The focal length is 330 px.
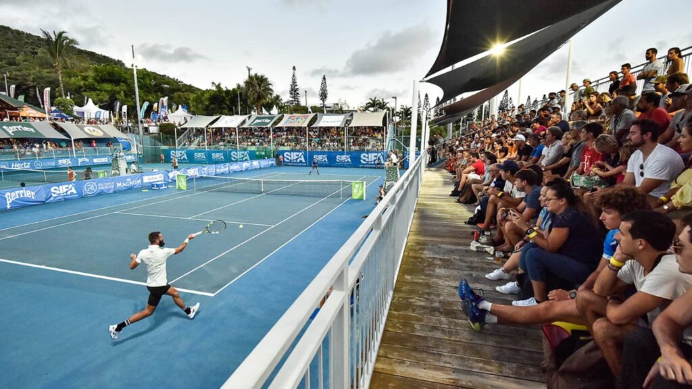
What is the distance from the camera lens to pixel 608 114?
580 cm

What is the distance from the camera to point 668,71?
7.48m

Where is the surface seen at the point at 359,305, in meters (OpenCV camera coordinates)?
(0.10, 0.82, 2.45)

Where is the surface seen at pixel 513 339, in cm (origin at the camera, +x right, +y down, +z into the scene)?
(165, 142, 326)

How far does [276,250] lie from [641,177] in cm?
954

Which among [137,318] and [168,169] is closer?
[137,318]

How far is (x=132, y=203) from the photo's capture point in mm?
18375

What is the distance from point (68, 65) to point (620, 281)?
71568 mm

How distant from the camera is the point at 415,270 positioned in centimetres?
488

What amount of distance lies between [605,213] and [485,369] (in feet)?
5.62

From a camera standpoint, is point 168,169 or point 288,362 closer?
point 288,362

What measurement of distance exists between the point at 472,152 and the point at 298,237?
7.69 m

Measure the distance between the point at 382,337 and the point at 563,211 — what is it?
2366 millimetres

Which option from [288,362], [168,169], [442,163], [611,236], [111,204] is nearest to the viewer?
[288,362]

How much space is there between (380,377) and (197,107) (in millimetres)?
81821

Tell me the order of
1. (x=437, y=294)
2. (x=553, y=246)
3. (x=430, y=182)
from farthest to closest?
(x=430, y=182) → (x=437, y=294) → (x=553, y=246)

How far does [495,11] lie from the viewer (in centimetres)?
451

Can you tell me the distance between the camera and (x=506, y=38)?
532cm

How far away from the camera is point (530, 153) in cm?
882

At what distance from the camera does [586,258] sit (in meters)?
3.38

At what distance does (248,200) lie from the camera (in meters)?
19.4

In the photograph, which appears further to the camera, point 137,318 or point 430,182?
point 430,182

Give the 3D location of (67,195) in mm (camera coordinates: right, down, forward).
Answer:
(-16034, 58, 19125)
